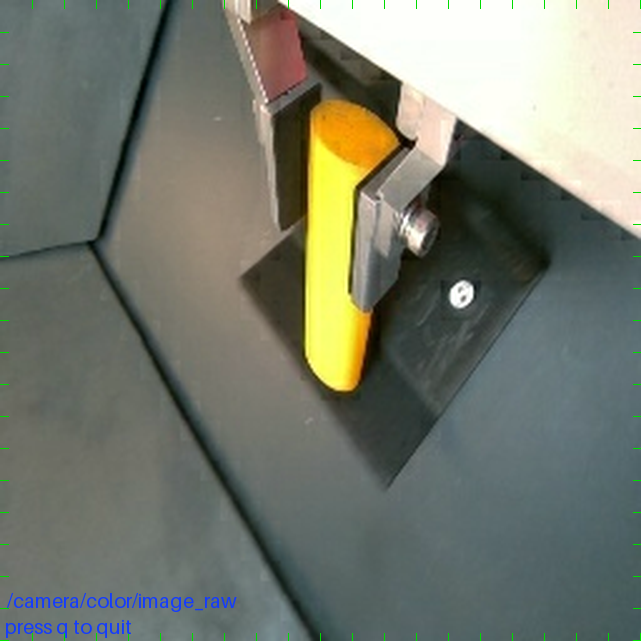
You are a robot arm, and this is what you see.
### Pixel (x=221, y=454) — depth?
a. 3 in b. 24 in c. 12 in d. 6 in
c. 12 in

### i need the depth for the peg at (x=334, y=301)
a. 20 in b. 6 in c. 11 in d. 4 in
b. 6 in

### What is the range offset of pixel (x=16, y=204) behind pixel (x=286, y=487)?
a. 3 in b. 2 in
a. 3 in

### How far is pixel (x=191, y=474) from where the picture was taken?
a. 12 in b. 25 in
a. 12 in

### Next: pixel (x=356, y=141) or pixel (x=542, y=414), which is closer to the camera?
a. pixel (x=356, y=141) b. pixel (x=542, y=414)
a. pixel (x=356, y=141)

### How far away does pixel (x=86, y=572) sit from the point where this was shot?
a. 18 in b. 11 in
b. 11 in

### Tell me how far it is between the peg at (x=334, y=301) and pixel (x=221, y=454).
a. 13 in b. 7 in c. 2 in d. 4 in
b. 7 in

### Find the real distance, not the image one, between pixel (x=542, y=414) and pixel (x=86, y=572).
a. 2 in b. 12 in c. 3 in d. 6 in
b. 12 in

